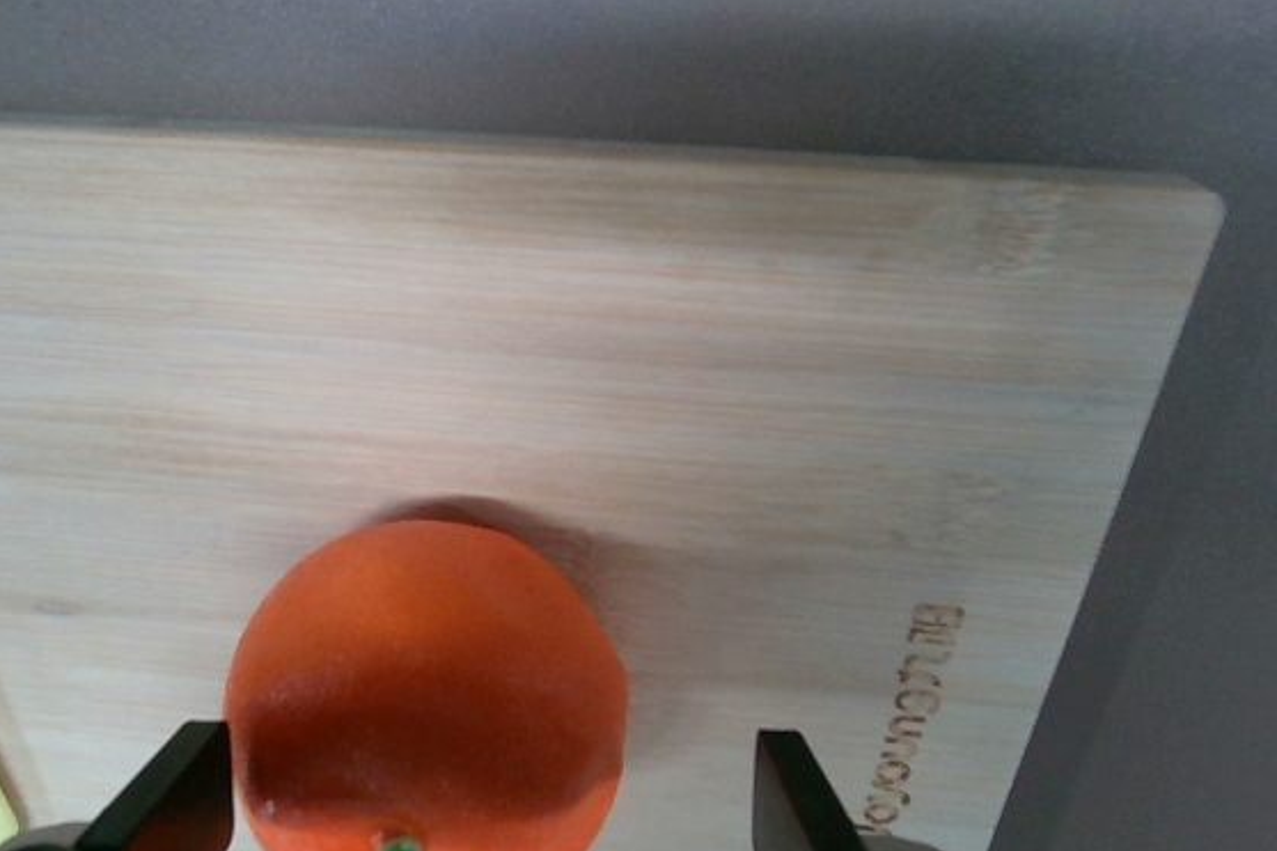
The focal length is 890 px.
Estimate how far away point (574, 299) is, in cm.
16.0
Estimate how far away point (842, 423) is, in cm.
16.5
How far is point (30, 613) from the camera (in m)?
0.21
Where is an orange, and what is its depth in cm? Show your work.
Position in the image: (429, 689)
Edges: (225, 711), (623, 739)
Size in the image = sqrt((623 - 225)**2 + (739 - 711)**2) = 399 px
Actual size ~ 7.0 cm
Distance = focal length * actual size / size in the image = 890 * 7.0 / 399 = 15.6 cm
